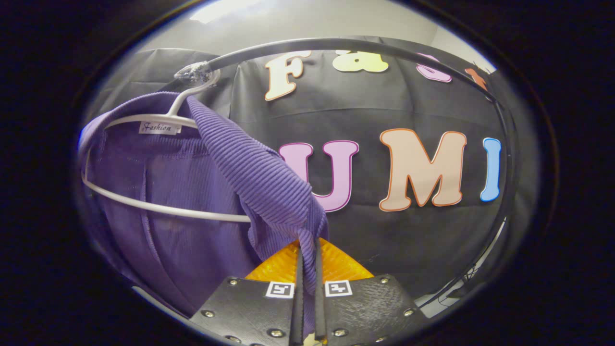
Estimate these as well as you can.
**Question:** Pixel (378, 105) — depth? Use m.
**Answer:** Roughly 0.438 metres

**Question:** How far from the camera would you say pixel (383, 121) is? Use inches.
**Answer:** Roughly 17.2 inches

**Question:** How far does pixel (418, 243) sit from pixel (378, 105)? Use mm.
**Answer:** Roughly 608 millimetres

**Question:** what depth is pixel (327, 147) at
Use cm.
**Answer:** Roughly 52.9 centimetres

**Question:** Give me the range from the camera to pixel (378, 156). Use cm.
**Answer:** Roughly 46.4 centimetres

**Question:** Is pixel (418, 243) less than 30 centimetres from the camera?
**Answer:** Nope

